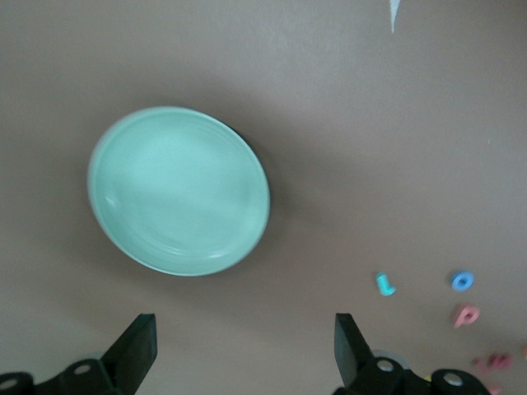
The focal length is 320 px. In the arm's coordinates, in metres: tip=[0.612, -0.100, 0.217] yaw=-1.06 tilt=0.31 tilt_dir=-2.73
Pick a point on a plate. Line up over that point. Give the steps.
Plate: pixel (178, 187)
Where the gripper would land: (261, 186)
Error right in the picture ≈ -0.098 m
Error up in the picture ≈ -0.007 m
Picture right, in the arm's axes = (cos(yaw), sin(yaw)) = (cos(-1.06), sin(-1.06)) = (0.489, -0.872)
Picture up, in the arm's axes = (-sin(yaw), cos(yaw)) = (0.872, 0.489)
Move = error right · picture right + error up · picture up = -0.098 · (0.489, -0.872) + (-0.007) · (0.872, 0.489) = (-0.054, 0.082) m
Goal = tip + move = (0.612, -0.100) + (-0.054, 0.082) = (0.558, -0.018) m
Length of the move = √((-0.054)² + 0.082²) = 0.098 m
Lined up to begin with (within 0.02 m)? 0.098 ≥ 0.02, so no
